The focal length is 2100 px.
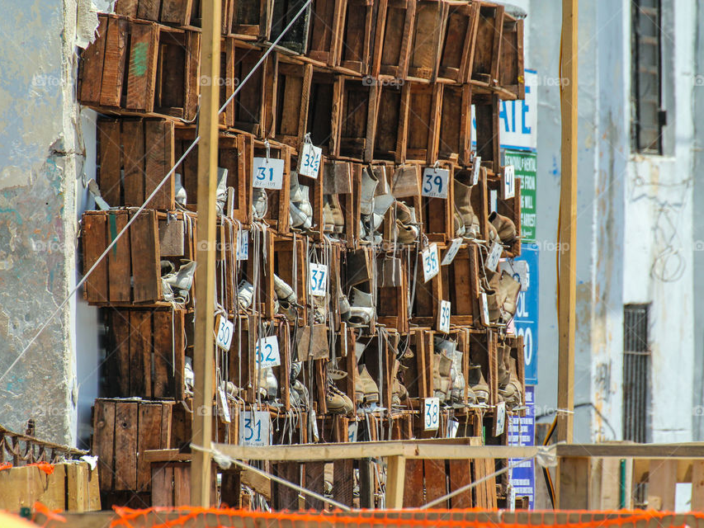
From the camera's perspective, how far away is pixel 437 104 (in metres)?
19.5

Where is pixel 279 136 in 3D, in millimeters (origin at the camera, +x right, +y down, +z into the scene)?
(-599, -1052, 17286)

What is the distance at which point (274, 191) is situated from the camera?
55.0 ft

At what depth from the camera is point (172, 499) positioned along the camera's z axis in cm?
1201

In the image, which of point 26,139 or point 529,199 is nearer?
point 26,139

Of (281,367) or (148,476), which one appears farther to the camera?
(281,367)

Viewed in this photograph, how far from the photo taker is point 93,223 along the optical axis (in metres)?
13.8

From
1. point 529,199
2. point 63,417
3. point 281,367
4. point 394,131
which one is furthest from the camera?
point 529,199

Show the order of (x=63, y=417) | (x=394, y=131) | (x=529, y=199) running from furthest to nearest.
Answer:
1. (x=529, y=199)
2. (x=394, y=131)
3. (x=63, y=417)

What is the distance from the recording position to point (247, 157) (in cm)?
1566

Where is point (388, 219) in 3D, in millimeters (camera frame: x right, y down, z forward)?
(328, -407, 18936)

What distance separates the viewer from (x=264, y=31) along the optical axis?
1568 centimetres

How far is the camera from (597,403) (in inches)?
1191

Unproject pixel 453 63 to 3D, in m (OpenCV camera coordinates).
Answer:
(0.96, -1.90, 19.79)

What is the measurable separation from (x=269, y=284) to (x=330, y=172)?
6.89 feet

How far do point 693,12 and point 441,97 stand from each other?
15459mm

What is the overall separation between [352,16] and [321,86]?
31.9 inches

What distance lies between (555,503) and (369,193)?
596cm

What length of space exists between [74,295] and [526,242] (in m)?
15.2

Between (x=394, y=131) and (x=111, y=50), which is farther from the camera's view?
(x=394, y=131)

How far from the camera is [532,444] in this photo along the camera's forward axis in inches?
1081

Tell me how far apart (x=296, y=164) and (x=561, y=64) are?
3328 mm

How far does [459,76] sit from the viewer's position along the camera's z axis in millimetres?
19618
